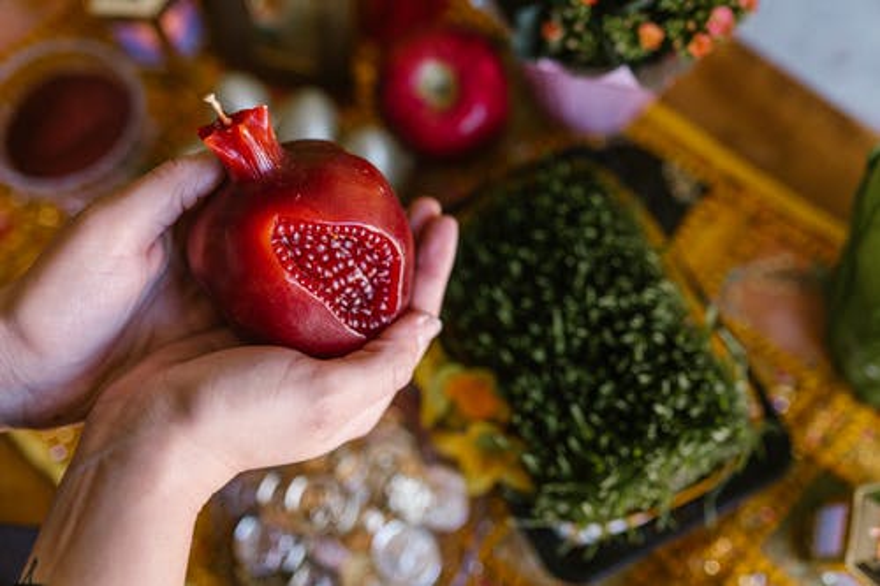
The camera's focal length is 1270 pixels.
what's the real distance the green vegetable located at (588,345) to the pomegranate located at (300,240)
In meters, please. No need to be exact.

about 0.17 metres

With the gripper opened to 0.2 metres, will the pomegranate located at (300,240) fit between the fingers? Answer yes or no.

yes

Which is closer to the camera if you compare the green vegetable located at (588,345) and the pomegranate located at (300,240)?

the pomegranate

